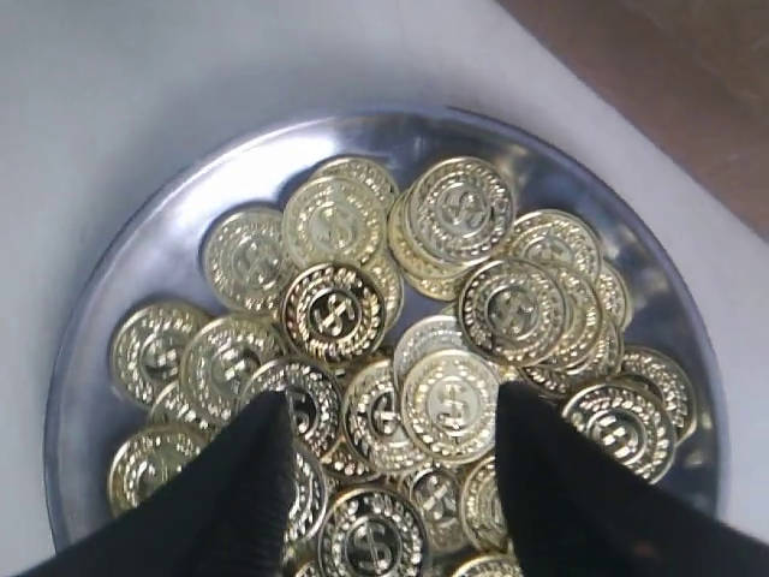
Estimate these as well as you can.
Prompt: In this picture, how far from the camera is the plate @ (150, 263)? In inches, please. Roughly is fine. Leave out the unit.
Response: 8

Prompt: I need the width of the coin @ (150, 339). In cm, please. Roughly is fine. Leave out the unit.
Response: 2

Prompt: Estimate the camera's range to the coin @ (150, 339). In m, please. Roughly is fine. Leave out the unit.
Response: 0.19

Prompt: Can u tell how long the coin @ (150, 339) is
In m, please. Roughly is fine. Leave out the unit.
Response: 0.03

